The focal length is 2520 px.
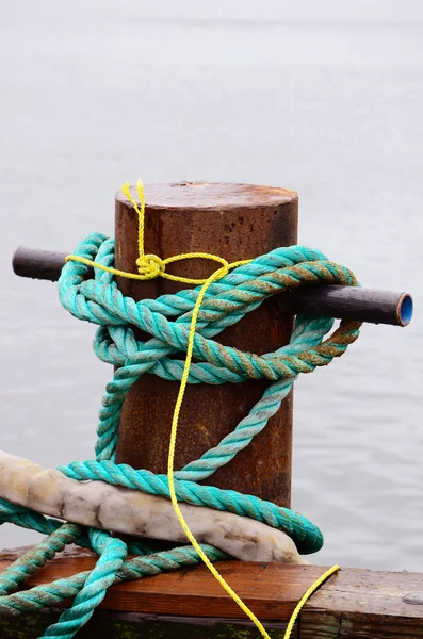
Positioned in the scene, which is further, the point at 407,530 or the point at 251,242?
the point at 407,530

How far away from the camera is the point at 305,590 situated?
14.7ft

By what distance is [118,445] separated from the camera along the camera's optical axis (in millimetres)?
5402

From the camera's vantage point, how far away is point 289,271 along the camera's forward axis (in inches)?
195

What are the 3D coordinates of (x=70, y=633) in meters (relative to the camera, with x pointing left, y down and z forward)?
(0.25, 0.56, 4.51)

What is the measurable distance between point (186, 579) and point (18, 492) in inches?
21.0

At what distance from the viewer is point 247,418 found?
5051 millimetres

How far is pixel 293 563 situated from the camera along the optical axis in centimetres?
493

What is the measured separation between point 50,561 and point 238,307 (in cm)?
62

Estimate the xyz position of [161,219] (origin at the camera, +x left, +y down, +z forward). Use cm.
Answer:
(10, -20, 497)

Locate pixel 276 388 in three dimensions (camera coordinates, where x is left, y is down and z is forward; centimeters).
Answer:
(-13, 14, 509)

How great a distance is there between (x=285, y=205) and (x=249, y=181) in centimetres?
1947

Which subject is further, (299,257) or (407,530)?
(407,530)

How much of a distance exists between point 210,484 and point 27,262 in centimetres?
91

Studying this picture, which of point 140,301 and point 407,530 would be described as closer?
point 140,301

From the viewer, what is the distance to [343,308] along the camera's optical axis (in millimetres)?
4953

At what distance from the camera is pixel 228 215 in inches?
194

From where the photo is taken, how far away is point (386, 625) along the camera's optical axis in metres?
4.29

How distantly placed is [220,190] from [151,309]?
1.69 ft

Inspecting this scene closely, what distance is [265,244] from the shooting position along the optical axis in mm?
5051

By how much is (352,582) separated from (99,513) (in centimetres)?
61
